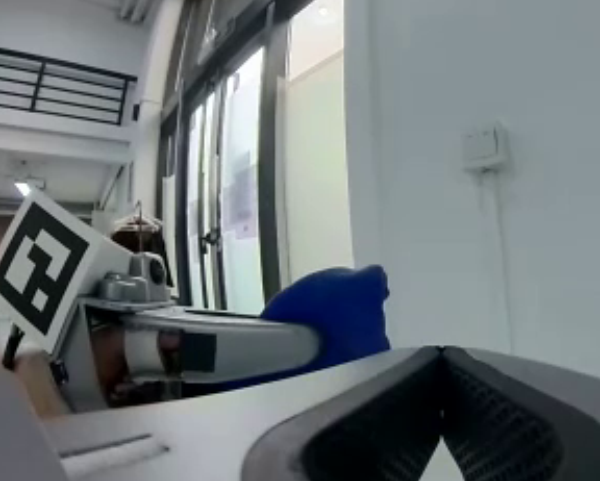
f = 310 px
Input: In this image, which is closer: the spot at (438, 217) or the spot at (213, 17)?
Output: spot at (438, 217)
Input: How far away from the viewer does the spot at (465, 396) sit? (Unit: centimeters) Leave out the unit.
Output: 9
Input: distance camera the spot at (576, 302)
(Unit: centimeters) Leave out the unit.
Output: 38
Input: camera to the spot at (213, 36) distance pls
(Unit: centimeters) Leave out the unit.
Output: 239
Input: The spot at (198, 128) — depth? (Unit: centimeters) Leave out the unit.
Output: 272
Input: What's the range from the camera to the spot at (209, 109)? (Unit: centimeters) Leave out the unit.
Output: 253
